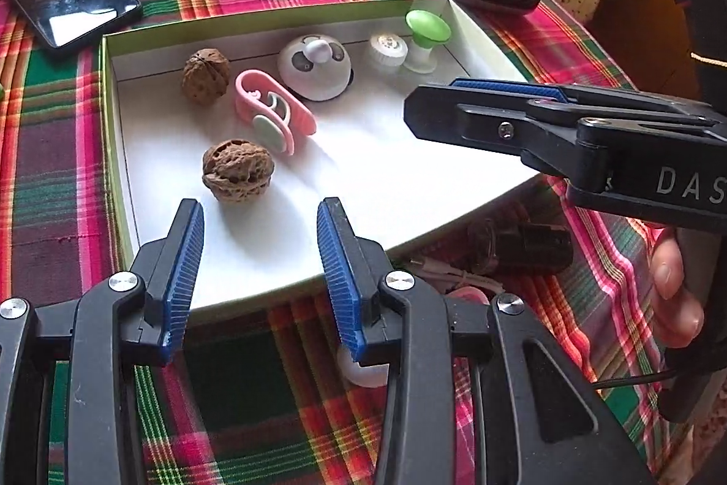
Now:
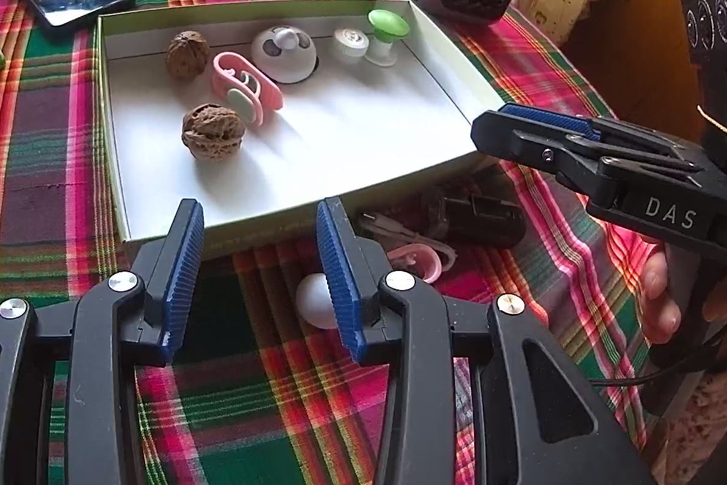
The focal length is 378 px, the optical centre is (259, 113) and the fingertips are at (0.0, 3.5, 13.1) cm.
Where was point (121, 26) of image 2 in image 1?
[128, 44]
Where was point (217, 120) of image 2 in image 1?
[242, 161]
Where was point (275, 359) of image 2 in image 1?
[315, 418]
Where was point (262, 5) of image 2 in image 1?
[286, 12]
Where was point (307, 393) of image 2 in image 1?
[347, 449]
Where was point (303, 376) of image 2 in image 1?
[344, 433]
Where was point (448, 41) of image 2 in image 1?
[487, 39]
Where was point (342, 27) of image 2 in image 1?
[377, 32]
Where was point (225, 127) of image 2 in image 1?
[252, 168]
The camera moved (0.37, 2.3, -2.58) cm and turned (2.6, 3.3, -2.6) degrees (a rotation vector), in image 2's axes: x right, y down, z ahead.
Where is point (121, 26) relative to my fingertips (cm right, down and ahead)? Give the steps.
Same point in image 1: (128, 44)
Lens distortion: too large to triangulate
Estimated depth ~ 21.8 cm
Right of the camera ~ -8.5 cm
Down from the camera ~ -5.4 cm
From the fingertips = (right, down, depth) - fingertips = (-8.5, -5.4, 21.8) - (0.0, 3.5, 13.1) = (-8.5, -8.9, 8.7) cm
Between the fingers? no
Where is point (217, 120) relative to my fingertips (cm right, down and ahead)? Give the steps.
Same point in image 1: (242, 161)
Lens distortion: small
Corrected for the turn = (242, 161) rotated by (-2.6, -3.3, 2.6) degrees = (217, 177)
Parallax in y = 177 - 120 = 57 px
Pixels from centre = 177 - 113 = 64 px
Depth = (focal length * move down - pixels from centre * move ahead) / parallax = (378 * 2.3 - 64 * (-2.58)) / 57 = (869.4 - (-165.12)) / 57 = 1034.52 / 57 = 18.1 cm
Right of the camera = (x - centre x) * depth / focal length = (217 - 259) * 18.1 / 378 = -2.0 cm
Down from the camera = (y - centre y) * depth / focal length = (120 - 113) * 18.1 / 378 = 0.3 cm
From the fingertips = (right, down, depth) - fingertips = (-2.0, 0.3, 18.1) - (0.0, 3.5, 13.1) = (-2.0, -3.2, 5.0) cm
Between the fingers? no
